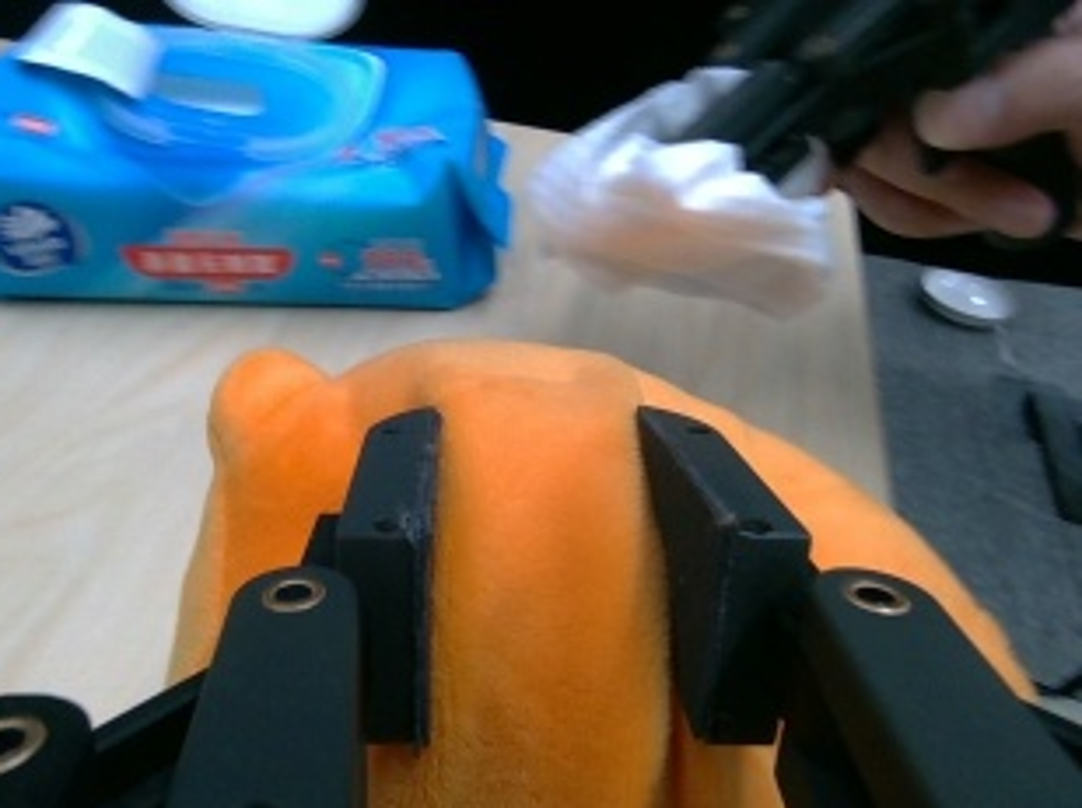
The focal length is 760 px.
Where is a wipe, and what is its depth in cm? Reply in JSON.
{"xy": [656, 218], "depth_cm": 14.8}
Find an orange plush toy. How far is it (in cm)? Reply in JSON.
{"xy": [565, 757], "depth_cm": 8.1}
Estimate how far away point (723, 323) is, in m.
0.31
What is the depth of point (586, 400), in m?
0.12
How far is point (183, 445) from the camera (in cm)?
24.3
